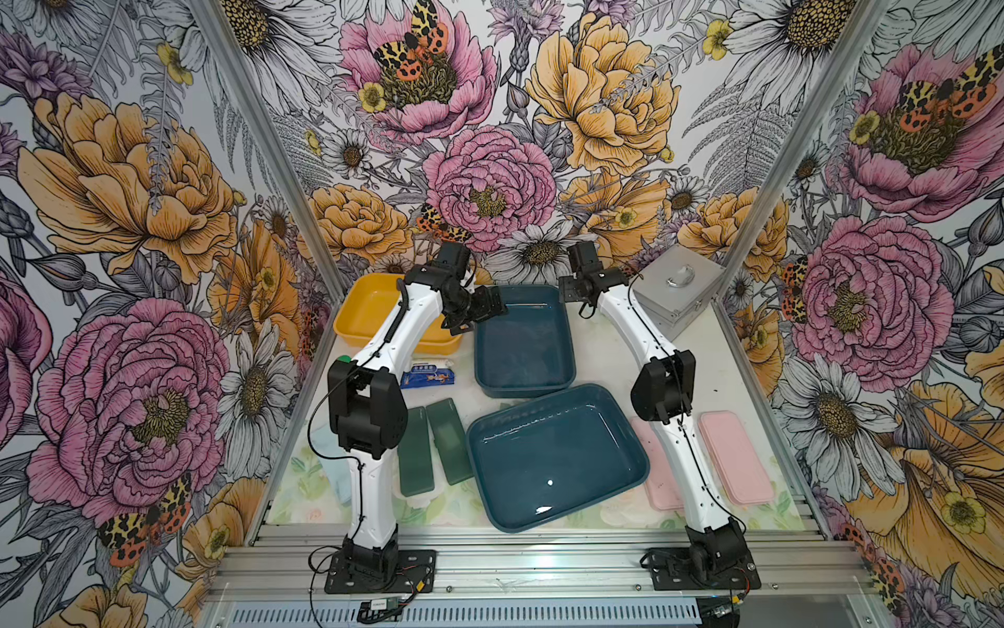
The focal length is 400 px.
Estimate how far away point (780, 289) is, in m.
1.00
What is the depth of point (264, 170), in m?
0.91
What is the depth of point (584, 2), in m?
0.74
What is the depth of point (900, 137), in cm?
68.7
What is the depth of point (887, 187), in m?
0.71
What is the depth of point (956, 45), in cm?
60.1
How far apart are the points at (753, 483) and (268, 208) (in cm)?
124.0
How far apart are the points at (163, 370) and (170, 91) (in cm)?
45.8
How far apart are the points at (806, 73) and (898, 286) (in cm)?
48.0
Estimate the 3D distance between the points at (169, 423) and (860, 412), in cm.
124.3
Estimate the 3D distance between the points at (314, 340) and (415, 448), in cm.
47.8
